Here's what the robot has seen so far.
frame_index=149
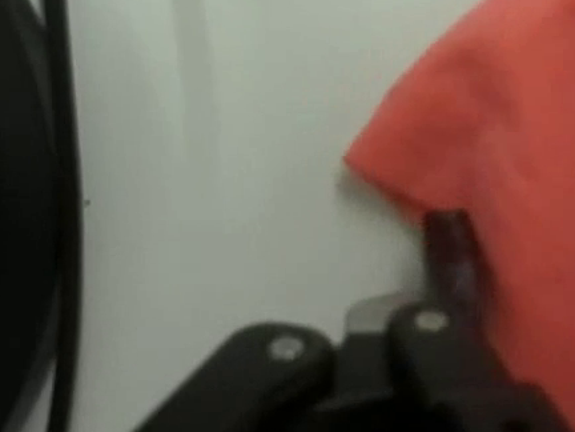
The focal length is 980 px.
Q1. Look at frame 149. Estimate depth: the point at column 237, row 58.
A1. 171 mm

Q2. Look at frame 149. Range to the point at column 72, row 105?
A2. 172 mm

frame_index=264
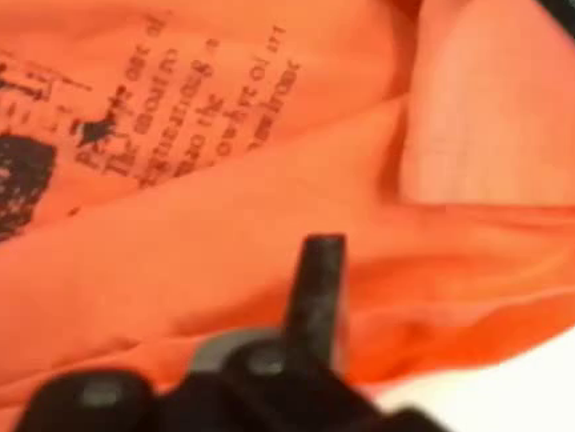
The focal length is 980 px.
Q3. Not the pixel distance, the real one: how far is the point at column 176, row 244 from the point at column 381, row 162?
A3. 68 mm

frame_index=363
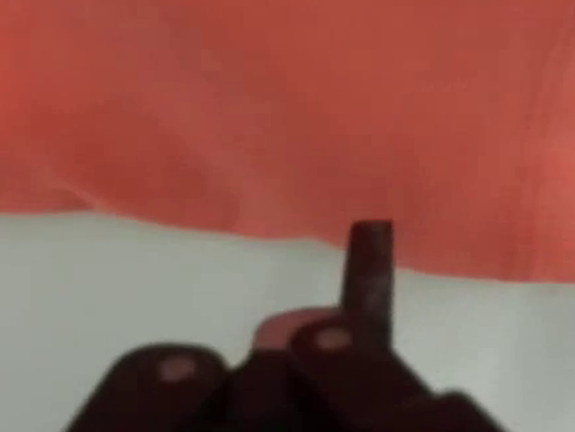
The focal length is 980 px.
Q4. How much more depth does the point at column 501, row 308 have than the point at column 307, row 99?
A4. 47 mm

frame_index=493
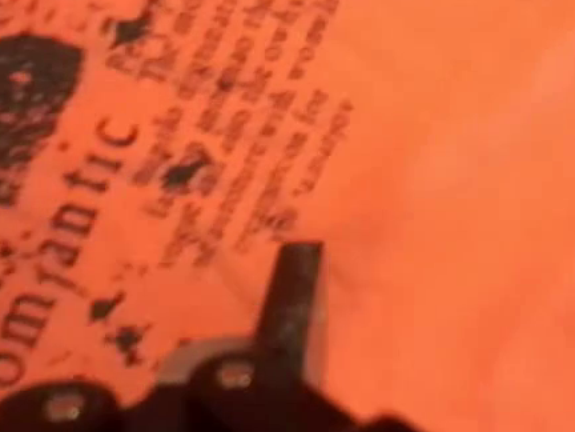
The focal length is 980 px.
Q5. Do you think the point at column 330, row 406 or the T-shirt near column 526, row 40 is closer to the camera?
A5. the point at column 330, row 406

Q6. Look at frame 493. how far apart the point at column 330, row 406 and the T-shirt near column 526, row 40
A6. 197 mm

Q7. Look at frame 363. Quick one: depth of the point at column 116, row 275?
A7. 193 mm

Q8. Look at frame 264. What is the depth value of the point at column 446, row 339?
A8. 301 mm

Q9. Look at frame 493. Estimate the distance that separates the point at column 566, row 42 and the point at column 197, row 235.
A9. 123 mm

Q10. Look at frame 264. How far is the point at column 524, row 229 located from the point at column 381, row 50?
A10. 71 mm

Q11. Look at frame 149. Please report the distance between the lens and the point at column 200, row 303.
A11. 179 mm

